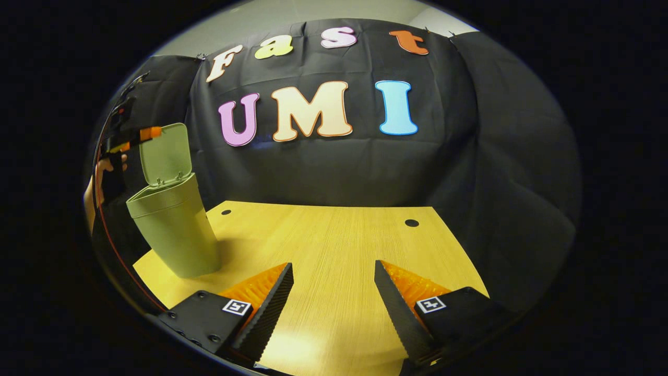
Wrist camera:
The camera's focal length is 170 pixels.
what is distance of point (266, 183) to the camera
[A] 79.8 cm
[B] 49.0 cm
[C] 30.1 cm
A

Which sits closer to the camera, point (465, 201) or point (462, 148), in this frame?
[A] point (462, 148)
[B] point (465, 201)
A

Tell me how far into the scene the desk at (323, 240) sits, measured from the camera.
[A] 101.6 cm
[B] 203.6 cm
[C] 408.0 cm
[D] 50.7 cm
D

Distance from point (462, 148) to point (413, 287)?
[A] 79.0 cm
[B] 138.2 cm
A

